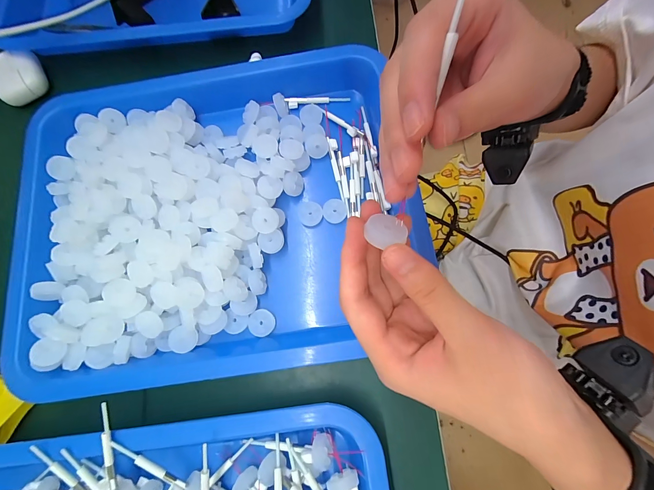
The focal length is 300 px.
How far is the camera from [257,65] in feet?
0.88

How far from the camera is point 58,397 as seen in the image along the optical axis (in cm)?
21.6

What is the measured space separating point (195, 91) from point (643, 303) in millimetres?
402

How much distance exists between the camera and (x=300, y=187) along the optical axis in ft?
0.87

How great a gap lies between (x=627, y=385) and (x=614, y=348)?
0.78 inches

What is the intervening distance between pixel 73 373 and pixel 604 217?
438 mm

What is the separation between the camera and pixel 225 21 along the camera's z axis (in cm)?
28.3

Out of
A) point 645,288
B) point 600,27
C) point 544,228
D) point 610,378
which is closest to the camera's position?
point 610,378

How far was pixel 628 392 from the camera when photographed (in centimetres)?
16.7

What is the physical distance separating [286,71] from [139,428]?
0.30m

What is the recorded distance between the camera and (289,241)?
0.867 feet

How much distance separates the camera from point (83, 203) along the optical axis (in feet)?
0.82

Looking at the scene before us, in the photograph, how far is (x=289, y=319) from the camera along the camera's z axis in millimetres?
249

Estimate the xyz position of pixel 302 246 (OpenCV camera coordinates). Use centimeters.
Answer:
(-2.1, 0.1, 26.1)

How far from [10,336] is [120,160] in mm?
163

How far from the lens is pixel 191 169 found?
254mm

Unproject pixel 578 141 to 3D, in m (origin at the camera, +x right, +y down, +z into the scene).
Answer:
(0.249, -0.103, 0.301)

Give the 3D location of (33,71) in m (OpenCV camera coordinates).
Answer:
(-0.294, -0.174, 0.304)

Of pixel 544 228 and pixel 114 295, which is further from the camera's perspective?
pixel 544 228

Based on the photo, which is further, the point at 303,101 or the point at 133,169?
the point at 303,101

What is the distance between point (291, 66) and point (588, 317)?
0.35 metres

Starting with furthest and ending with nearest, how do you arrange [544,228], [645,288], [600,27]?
[544,228] → [600,27] → [645,288]

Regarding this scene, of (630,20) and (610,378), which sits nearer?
(610,378)
